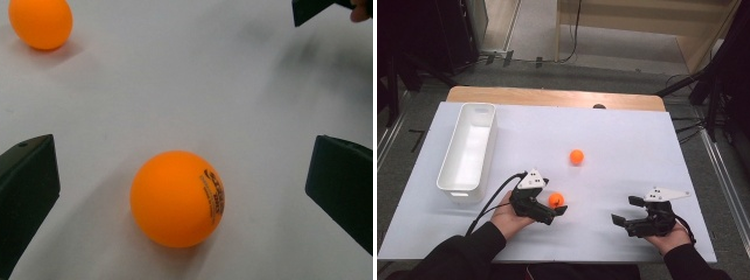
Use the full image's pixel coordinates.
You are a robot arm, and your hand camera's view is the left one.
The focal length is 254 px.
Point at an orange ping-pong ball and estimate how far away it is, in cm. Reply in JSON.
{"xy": [177, 199], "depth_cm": 9.3}
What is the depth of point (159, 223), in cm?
9.6
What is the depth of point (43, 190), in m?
0.081
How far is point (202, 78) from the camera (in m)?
0.197
